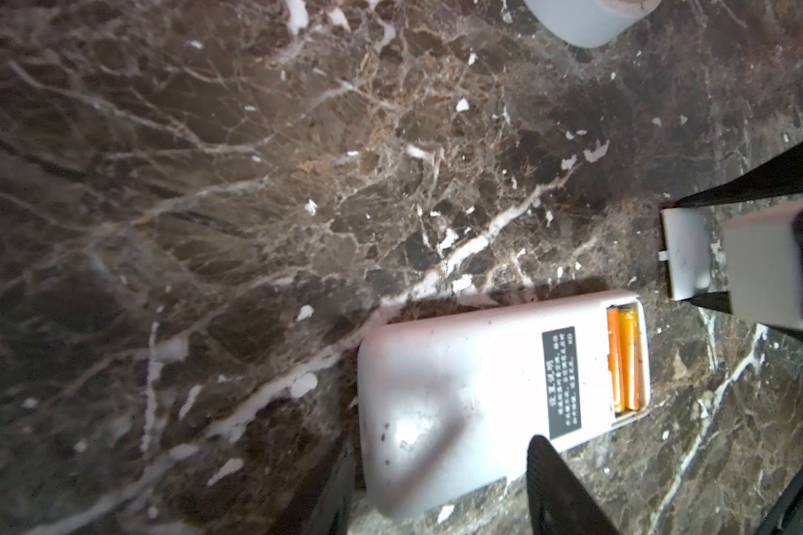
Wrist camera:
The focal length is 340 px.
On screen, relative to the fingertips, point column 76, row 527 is lower.
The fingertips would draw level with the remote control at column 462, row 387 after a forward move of 2.0 cm.
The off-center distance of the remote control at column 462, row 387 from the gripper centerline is 0.9 cm right.
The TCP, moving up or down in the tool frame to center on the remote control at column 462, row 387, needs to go 0.4 cm up.
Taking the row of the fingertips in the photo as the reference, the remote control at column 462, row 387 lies above it.
